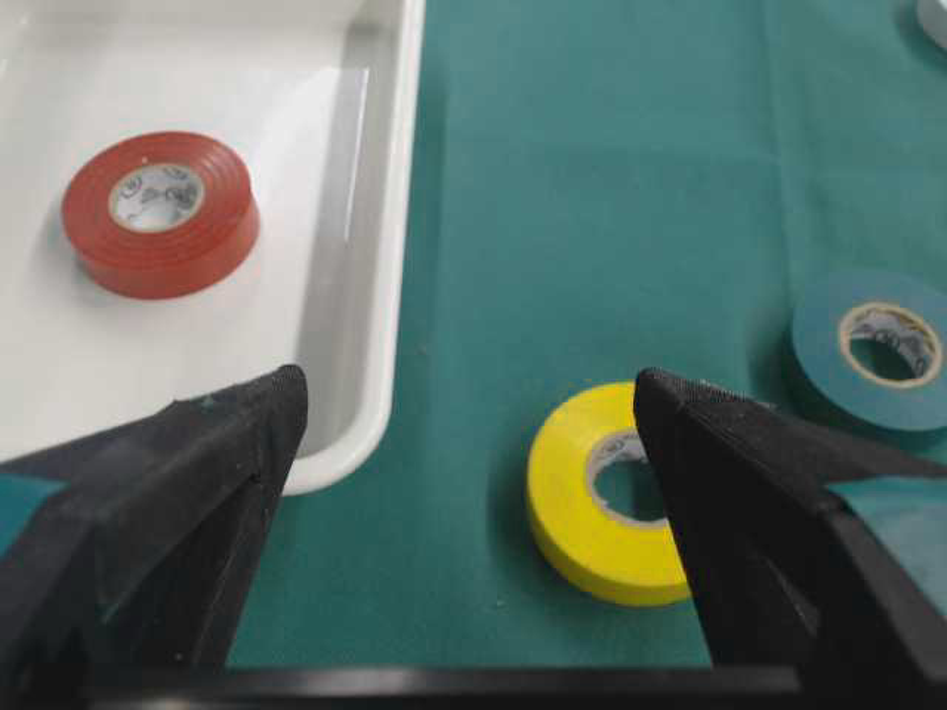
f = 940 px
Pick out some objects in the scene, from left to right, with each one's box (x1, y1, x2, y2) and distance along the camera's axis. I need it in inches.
1. white plastic tray: [0, 0, 423, 494]; 17.2 in
2. red tape roll: [62, 132, 259, 299]; 15.4 in
3. yellow tape roll: [527, 383, 690, 606]; 11.6 in
4. blue tape roll: [792, 271, 947, 432]; 13.8 in

